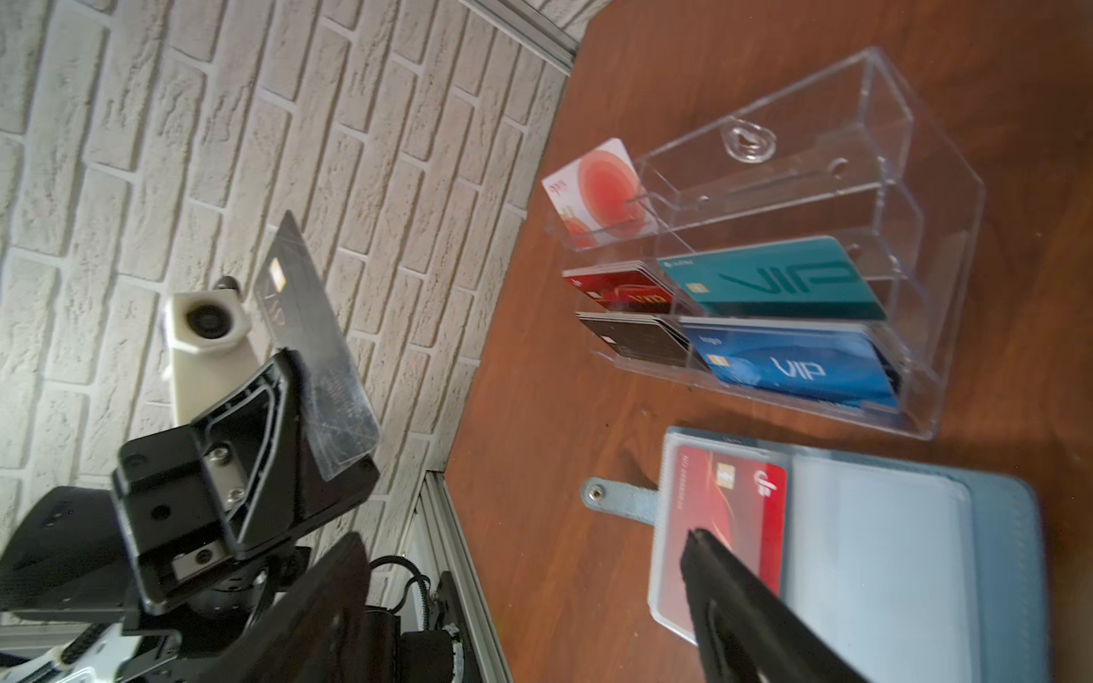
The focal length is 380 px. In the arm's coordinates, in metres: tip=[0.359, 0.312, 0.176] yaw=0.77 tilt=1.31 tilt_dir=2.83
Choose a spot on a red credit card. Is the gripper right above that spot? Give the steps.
Red credit card: at (730, 492)
Spot straight below the gripper: (822, 560)
Gap right in the picture ≈ -0.032 m
Gap up in the picture ≈ 0.030 m
Picture right, in the arm's axes = (cos(yaw), sin(yaw)) = (cos(0.77), sin(0.77)) = (0.718, 0.696)
Picture up, in the arm's axes = (-sin(yaw), cos(yaw)) = (-0.696, 0.718)
Move = gap right × picture right + gap up × picture up = -0.032 × (0.718, 0.696) + 0.030 × (-0.696, 0.718) = (-0.044, -0.001) m
New position = tip + move = (0.359, 0.312) + (-0.044, -0.001) = (0.315, 0.311) m
Distance to move = √((-0.044)² + (-0.001)²) = 0.044 m
Lined up (within 0.02 m)? 0.044 ≥ 0.02, so no
